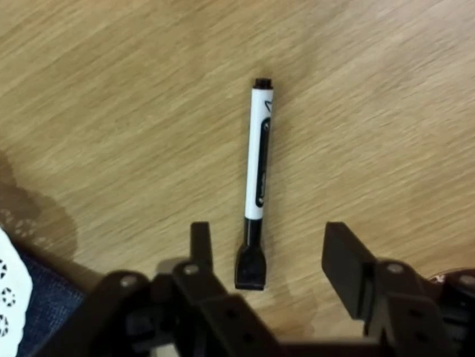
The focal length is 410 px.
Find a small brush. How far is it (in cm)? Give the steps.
Location: (254, 187)
Opposite edges: (249, 289), (260, 78)
Apparent size = √((260 - 249)² + (289 - 78)²) = 211 px
True size ≈ 11.9 cm
Depth = focal length × true size / apparent size = 410 × 11.9 / 211 = 23.1 cm
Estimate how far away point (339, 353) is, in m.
0.092
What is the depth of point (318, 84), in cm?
21.0
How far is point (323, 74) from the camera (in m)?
0.208
